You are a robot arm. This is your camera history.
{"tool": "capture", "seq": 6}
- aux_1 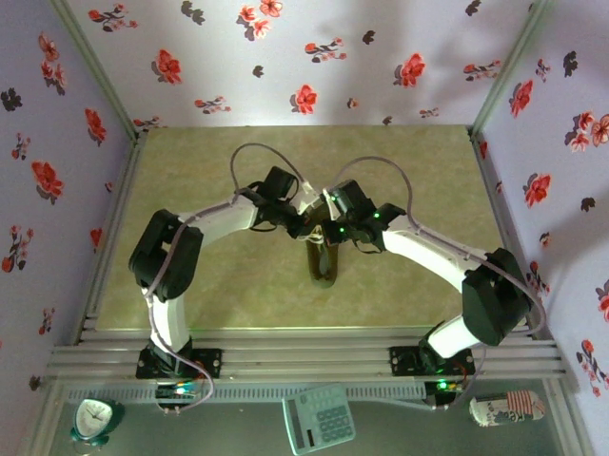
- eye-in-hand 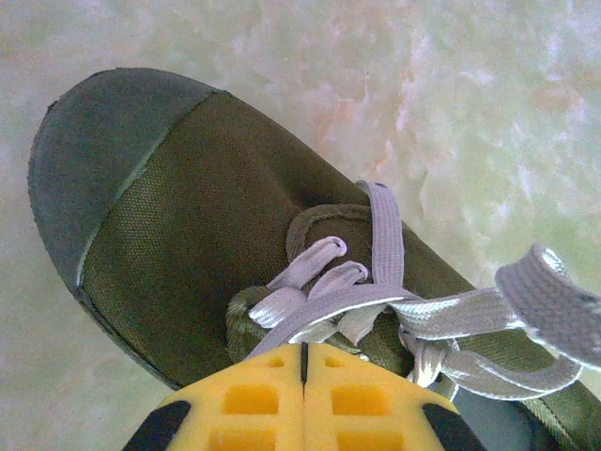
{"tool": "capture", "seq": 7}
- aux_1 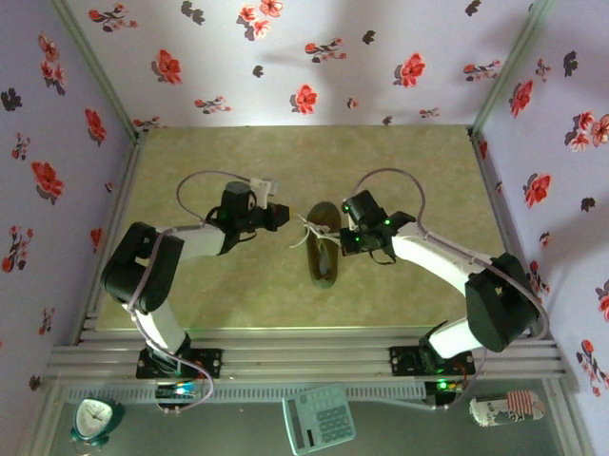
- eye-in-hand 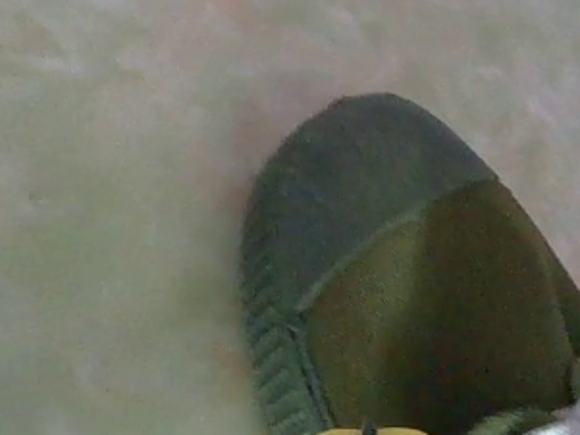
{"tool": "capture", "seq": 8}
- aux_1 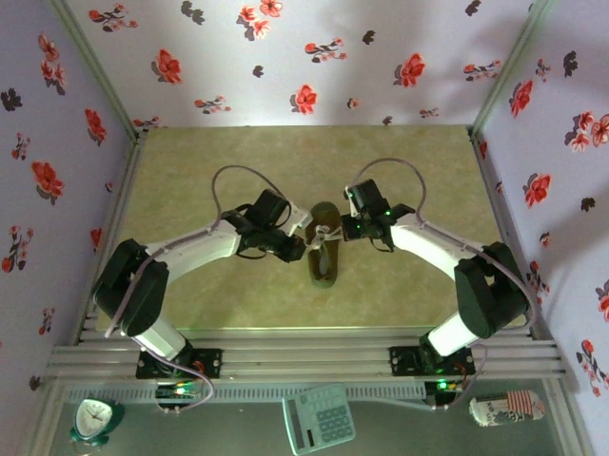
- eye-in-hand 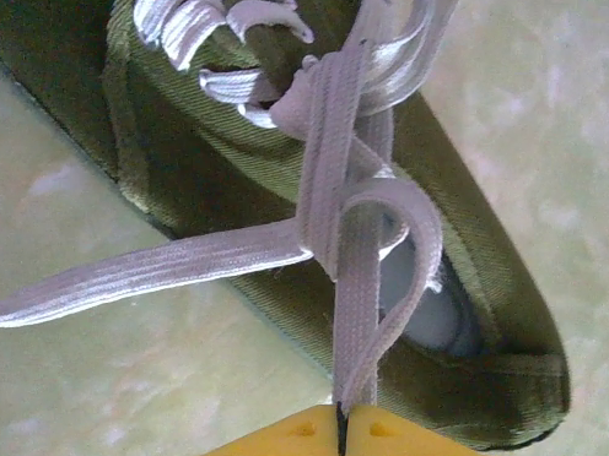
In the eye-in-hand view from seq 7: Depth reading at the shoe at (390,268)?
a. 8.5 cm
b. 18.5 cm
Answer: b
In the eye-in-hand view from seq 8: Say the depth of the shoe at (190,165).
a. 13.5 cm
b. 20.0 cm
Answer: a
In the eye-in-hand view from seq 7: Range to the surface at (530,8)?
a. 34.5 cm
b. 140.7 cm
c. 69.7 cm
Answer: a
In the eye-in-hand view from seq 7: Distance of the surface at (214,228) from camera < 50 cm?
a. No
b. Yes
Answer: b
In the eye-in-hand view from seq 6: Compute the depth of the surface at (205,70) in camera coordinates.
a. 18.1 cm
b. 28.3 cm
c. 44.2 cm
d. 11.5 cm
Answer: a
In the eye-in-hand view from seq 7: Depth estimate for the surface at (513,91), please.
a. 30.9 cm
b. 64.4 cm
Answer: a
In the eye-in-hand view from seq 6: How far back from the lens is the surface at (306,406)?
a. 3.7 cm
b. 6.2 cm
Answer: b
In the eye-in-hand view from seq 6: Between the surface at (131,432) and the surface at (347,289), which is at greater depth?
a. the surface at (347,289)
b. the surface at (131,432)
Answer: b
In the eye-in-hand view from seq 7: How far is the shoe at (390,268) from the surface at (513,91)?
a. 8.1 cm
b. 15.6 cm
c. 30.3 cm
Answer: b
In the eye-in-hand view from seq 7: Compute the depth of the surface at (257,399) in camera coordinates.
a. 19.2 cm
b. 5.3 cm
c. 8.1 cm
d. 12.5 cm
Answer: a
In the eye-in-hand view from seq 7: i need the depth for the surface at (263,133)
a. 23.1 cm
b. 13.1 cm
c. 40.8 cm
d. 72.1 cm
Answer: a
